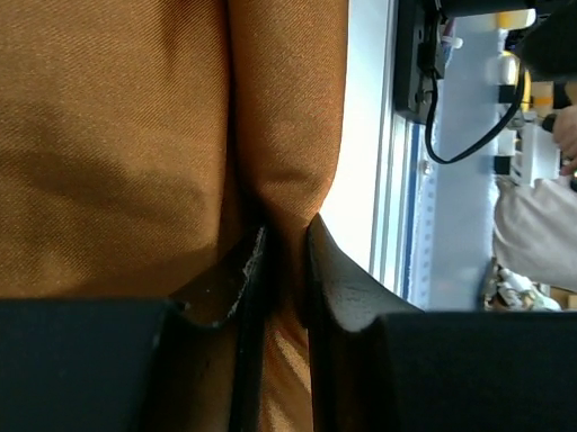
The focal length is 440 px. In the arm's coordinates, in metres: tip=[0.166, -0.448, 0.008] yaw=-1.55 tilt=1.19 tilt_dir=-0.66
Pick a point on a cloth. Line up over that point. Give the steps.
Cloth: at (134, 52)
Where the gripper would land: (266, 217)
Offset right in the picture ≈ -0.056 m
Offset up in the picture ≈ 0.048 m
Picture right, in the arm's axes = (cos(yaw), sin(yaw)) = (cos(-1.55), sin(-1.55)) = (0.021, -1.000)
Picture up, in the arm's axes = (-sin(yaw), cos(yaw)) = (1.000, 0.021)
Move = offset right × picture right + offset up × picture up = -0.056 × (0.021, -1.000) + 0.048 × (1.000, 0.021) = (0.047, 0.057) m
Target = tip + move = (0.166, -0.448) + (0.047, 0.057) = (0.213, -0.391) m
Distance to move = √(0.047² + 0.057²) = 0.074 m
Lined up before moving (within 0.02 m)? 0.074 ≥ 0.02, so no
